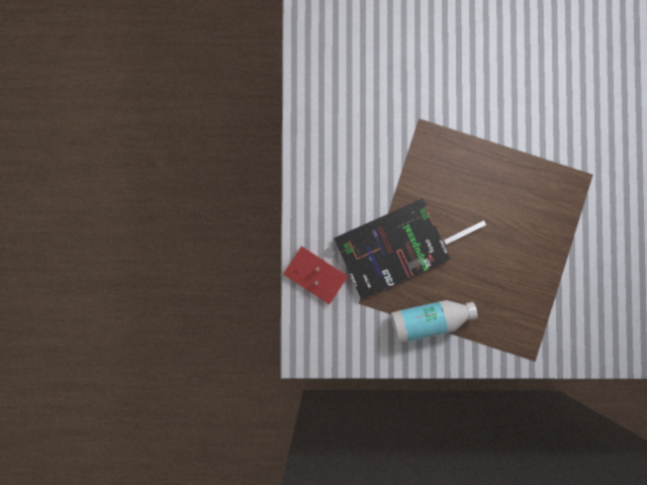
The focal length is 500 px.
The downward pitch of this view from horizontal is 88 deg.
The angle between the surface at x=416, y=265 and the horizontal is 0 deg.
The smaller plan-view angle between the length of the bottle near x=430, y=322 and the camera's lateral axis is 13 deg.
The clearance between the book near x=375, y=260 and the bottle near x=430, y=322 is 1.7 inches.
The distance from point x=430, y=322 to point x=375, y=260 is 5.7 inches.
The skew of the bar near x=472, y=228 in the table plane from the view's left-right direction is 26 deg.
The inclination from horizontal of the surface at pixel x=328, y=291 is 0 deg.
